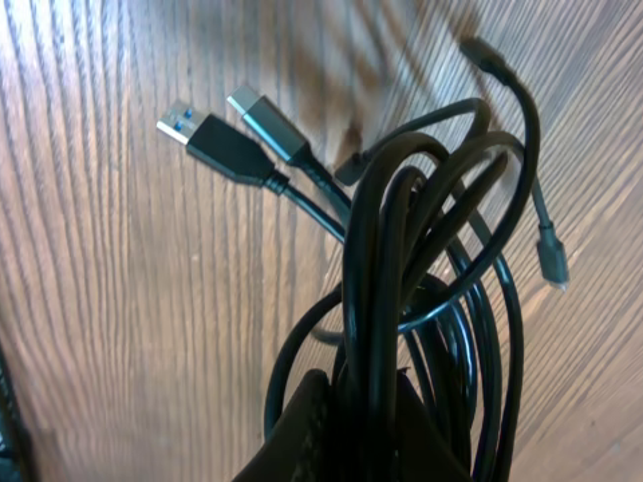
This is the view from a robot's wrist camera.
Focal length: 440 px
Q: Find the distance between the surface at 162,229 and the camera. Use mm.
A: Roughly 265 millimetres from the viewpoint.
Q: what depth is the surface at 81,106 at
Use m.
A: It's 0.219 metres away.
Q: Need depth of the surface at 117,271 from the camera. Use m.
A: Depth: 0.285 metres.
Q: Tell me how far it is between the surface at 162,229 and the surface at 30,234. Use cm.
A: Close to 7.5 centimetres.
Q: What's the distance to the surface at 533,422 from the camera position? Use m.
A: Approximately 0.414 metres.
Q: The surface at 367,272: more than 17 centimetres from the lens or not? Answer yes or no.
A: No.
